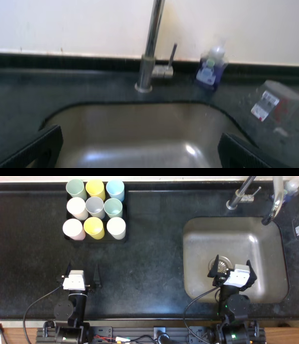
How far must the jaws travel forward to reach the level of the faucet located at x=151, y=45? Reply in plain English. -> Along the tool axis, the faucet located at x=151, y=45 sits beyond the tool tip by 31.2 cm.
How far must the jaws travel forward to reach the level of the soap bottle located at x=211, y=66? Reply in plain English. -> Along the tool axis, the soap bottle located at x=211, y=66 sits beyond the tool tip by 36.9 cm.
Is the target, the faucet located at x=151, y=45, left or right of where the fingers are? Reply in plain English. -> To line up with the faucet located at x=151, y=45, the gripper must shift right.
